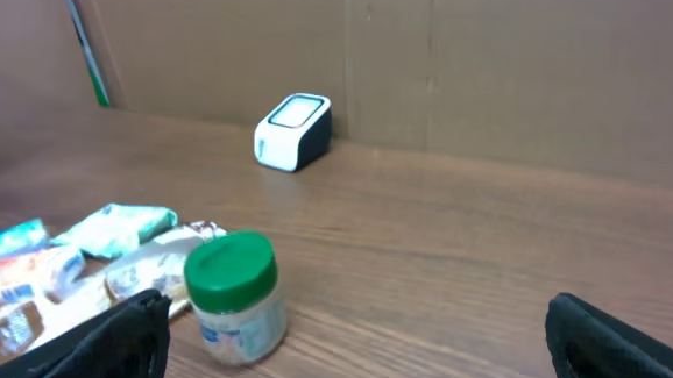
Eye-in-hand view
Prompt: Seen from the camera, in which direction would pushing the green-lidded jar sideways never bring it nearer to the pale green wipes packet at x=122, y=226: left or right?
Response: Right.

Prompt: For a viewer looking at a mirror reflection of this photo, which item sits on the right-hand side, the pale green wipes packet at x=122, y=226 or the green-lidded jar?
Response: The pale green wipes packet.

